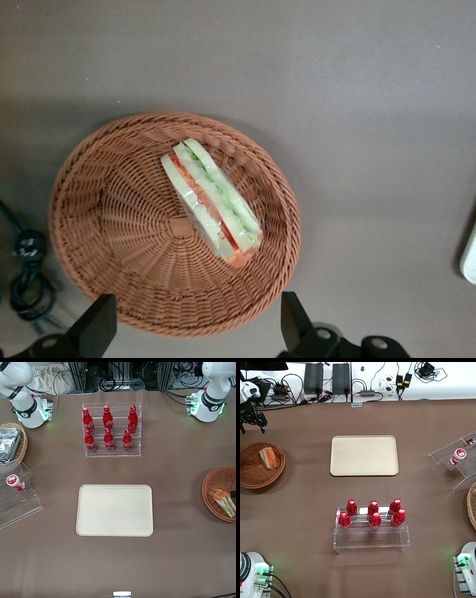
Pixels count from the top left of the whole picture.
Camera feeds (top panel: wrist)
Question: Estimate how far from the lens the sandwich seen at (212,200) is. Use inches. A rough figure will do. Digits only.
Answer: 11

Question: From this vantage point, how far off is pixel (260,273)? Use inches. A rough figure will do. Digits only.
Answer: 15

Question: Distance of pixel (158,157) from the lens? Use inches. A rough figure will do. Digits only.
Answer: 14

Question: Where along the depth axis is pixel (92,78), counting from the camera? Use inches. A rough figure will do. Digits only.
Answer: 13

Question: From pixel (92,78), how far is the sandwich seen at (212,200)? Use inches. A rough figure will do. Digits only.
Answer: 8

Question: Depth to pixel (154,62), please. Use inches. A rough figure will do. Digits only.
Answer: 13

Question: Tell me the distance between pixel (158,157) and pixel (62,232). Use inches. A rough figure will do. Digits only.
Answer: 6

